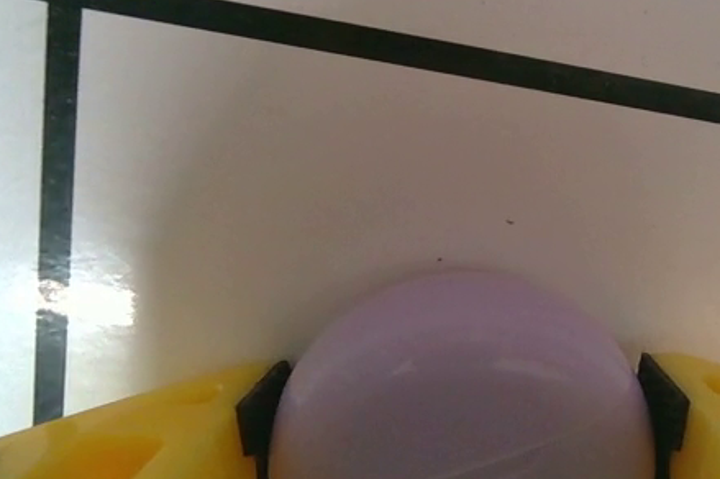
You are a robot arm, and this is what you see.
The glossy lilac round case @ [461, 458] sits 1.7 centimetres from the gripper's fingertips.
